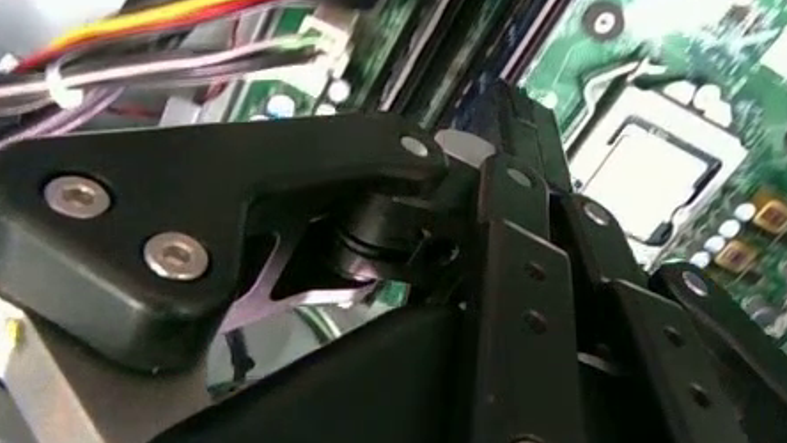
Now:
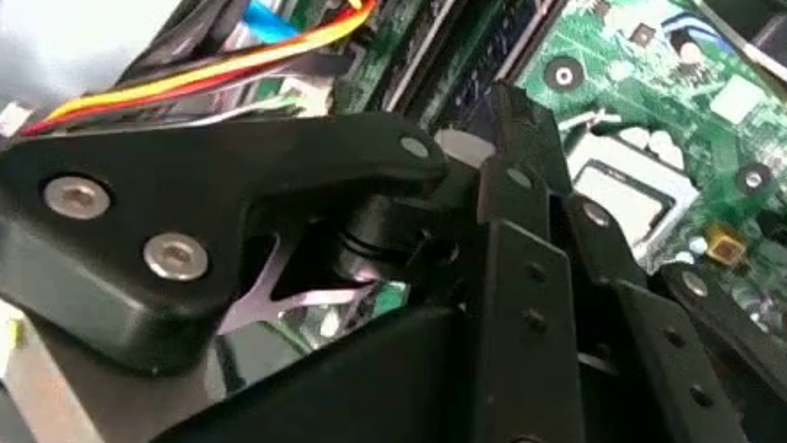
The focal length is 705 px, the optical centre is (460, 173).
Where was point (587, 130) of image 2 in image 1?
[628, 83]
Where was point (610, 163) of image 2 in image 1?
[652, 121]
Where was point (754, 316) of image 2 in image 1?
out of view
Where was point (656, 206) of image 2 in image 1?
[701, 167]
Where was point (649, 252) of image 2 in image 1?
[691, 219]
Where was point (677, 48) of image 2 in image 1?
out of view
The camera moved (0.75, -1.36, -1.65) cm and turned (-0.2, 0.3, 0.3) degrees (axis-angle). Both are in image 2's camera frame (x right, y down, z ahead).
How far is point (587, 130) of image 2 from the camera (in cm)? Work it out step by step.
In image 1: (628, 83)
Lens distortion: small
Without the rotation = (628, 83) rotated by (0.2, -0.3, -0.3) degrees = (624, 80)
Parallax in y = 80 - 130 = -50 px
Pixels from centre = 80 - 173 = -93 px
Depth = (focal length * move down - pixels from centre * move ahead) / parallax = (705 * (-1.36) - (-93) * (-1.65)) / (-50) = (-958.8 - 153.45) / (-50) = -1112.25 / (-50) = 22.2 cm
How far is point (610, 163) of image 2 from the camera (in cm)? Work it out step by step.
In image 1: (652, 121)
Lens distortion: small
Without the rotation = (652, 121) rotated by (0.2, -0.3, -0.3) degrees = (648, 118)
Parallax in y = 118 - 163 = -45 px
Pixels from centre = 118 - 173 = -55 px
Depth = (focal length * move down - pixels from centre * move ahead) / parallax = (705 * (-1.36) - (-55) * (-1.65)) / (-45) = (-958.8 - 90.75) / (-45) = -1049.55 / (-45) = 23.3 cm
